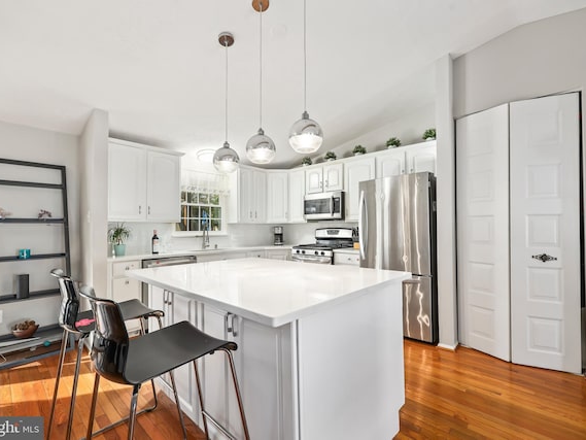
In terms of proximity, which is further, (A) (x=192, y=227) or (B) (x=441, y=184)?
(A) (x=192, y=227)

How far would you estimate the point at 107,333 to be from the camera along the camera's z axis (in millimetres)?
1195

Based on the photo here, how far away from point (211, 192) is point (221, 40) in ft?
8.96

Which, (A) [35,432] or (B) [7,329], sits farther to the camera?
(B) [7,329]

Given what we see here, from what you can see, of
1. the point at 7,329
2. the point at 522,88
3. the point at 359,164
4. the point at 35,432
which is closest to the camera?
the point at 35,432

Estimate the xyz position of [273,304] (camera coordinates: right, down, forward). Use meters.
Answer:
(-0.08, 0.35, 1.27)

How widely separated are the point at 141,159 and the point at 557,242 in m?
4.37

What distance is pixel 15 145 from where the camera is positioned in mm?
3266

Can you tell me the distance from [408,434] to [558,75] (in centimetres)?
304

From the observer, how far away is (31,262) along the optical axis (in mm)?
3343

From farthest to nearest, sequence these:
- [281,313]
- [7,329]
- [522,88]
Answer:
[7,329]
[522,88]
[281,313]

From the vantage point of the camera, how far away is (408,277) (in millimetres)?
1894

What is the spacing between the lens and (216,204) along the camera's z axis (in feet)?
16.6

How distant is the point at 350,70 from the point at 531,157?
6.24 feet

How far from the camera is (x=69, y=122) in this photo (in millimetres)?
3345

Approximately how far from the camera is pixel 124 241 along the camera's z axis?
3892 millimetres

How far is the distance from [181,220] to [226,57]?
2545 mm

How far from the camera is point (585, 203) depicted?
235cm

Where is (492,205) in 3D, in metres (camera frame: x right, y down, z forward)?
(1.89, -0.14, 2.81)

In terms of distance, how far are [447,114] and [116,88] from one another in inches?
128

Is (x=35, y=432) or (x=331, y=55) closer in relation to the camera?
(x=35, y=432)

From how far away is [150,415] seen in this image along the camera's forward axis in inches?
80.7

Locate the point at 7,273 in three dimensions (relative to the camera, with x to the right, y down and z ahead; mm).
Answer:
(-2918, 548, 3200)
